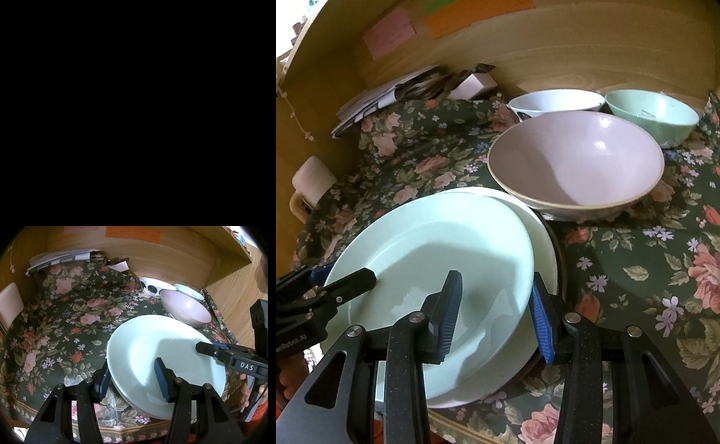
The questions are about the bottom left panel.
- 3D distance between the pale mint plate at (151, 347) and the large pink bowl at (186, 308): 8.9 inches
- the pale mint plate at (151, 347) depth value: 6.0 inches
- distance camera to the large pink bowl at (186, 308): 11.6 inches
- camera range to the small box at (120, 266): 11.3 inches
- estimated depth of pixel (209, 364): 5.2 inches
